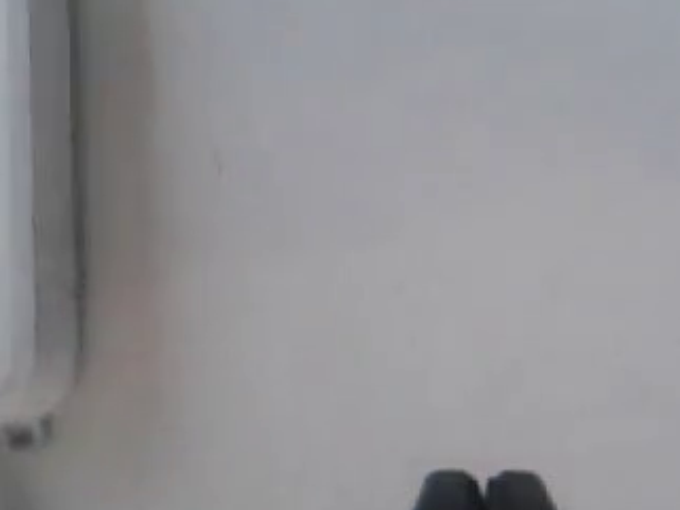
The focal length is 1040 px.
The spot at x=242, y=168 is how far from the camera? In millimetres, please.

287 mm.

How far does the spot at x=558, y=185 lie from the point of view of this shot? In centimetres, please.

26.3 cm.

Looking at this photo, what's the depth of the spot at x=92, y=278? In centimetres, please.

29.4 cm.

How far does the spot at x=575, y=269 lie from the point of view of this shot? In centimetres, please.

26.0 cm.

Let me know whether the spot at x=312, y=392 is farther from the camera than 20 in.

No.

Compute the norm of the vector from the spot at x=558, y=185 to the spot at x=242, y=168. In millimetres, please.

85 mm.

